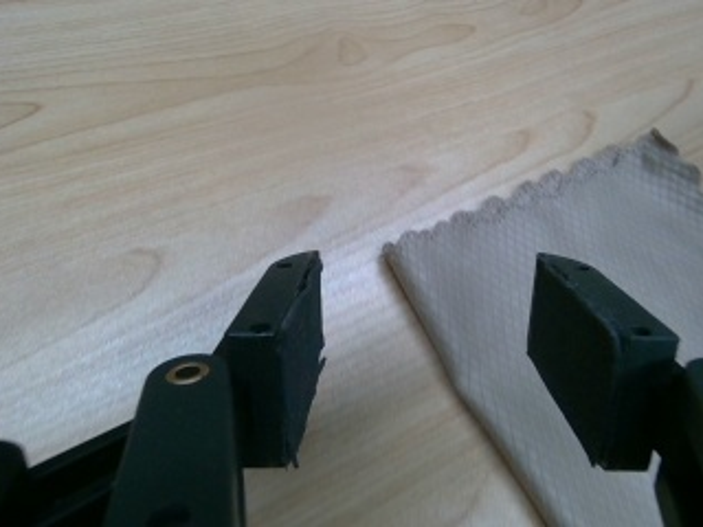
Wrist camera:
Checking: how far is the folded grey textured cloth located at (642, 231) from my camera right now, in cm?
16.1cm, roughly.

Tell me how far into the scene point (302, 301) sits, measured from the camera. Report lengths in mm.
Depth: 83mm.

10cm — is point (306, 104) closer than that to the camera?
No.

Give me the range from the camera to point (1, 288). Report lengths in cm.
Its depth is about 12.4cm.

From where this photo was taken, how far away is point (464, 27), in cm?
Depth: 19.7cm.

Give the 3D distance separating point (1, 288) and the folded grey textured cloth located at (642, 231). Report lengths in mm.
About 195mm apart.

